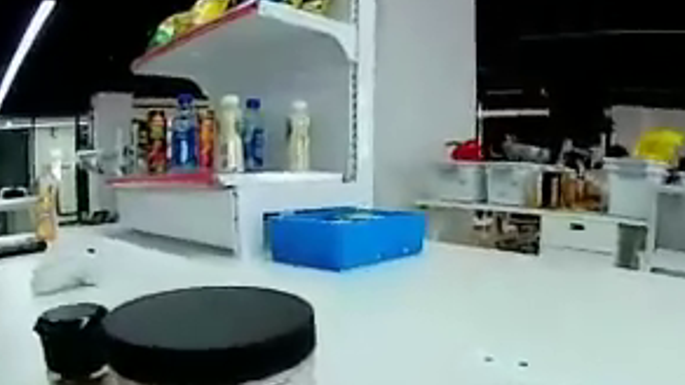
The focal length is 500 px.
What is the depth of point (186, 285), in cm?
75.5
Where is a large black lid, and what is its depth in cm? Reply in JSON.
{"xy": [195, 336], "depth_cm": 15.8}
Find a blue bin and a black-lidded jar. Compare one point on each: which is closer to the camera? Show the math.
Blue bin: pixel (310, 238), depth ~ 88.7 cm
Black-lidded jar: pixel (71, 332), depth ~ 20.6 cm
Depths: 20.6 < 88.7
Answer: black-lidded jar
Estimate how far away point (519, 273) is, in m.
0.845
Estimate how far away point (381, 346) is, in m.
0.499
